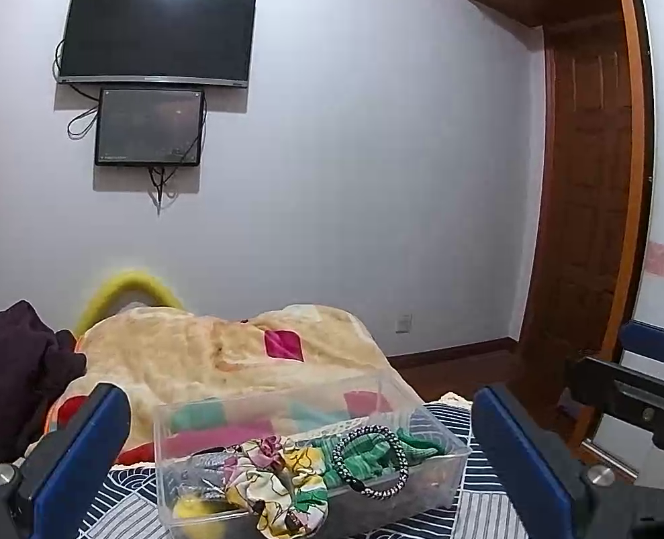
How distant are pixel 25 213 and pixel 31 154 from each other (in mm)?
227

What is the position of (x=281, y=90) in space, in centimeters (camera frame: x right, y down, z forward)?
(-19.6, -72.9, 156.0)

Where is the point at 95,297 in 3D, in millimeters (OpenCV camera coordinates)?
(-921, 111, 1420)

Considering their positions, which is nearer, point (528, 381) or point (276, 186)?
point (276, 186)

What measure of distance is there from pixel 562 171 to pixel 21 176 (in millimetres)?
2645

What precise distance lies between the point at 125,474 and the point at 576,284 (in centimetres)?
227.5

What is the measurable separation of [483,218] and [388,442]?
2.052 metres

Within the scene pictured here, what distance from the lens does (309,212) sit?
1.730 meters

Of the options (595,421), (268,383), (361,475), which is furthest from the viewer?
(595,421)

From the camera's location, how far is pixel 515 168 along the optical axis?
220.2 centimetres

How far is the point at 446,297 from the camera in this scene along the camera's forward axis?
2.165 m

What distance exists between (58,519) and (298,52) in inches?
69.63

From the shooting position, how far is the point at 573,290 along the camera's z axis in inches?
79.52

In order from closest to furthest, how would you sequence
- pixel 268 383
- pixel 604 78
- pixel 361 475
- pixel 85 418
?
pixel 85 418, pixel 361 475, pixel 268 383, pixel 604 78

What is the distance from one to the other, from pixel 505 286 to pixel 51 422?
2.378 meters

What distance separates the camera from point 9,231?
1.216 meters

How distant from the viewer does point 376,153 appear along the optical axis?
1798 millimetres

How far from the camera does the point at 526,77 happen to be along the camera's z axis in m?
2.120

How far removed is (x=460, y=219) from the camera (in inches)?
82.29

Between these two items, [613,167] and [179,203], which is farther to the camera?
[613,167]

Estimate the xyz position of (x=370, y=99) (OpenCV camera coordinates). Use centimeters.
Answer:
(17.9, -75.8, 172.9)

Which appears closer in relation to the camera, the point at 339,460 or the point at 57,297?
the point at 339,460

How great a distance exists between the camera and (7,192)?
3.886ft
